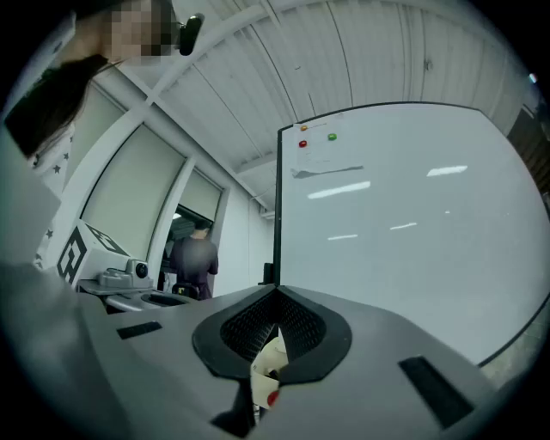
the spot at pixel (328, 163)-the spot at pixel (314, 259) closer to camera	The spot at pixel (314, 259)
the spot at pixel (216, 167) distance from the spot at pixel (171, 158)	28 in
the spot at pixel (298, 128)–the spot at pixel (394, 253) distance	21 in
distance from the spot at pixel (328, 163) to the spot at pixel (314, 259)	11 in
